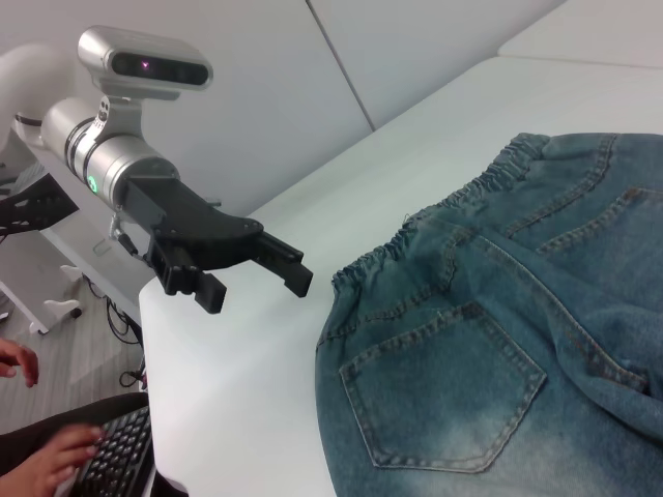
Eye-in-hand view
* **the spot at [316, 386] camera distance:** 0.47 metres.
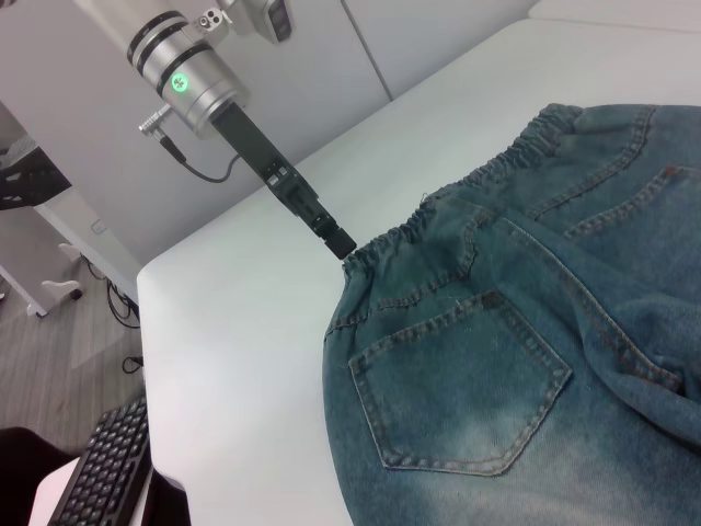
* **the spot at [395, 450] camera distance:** 0.38 metres.
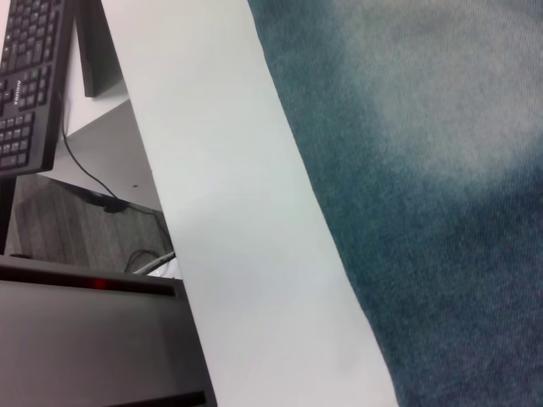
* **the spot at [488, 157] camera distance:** 0.21 metres.
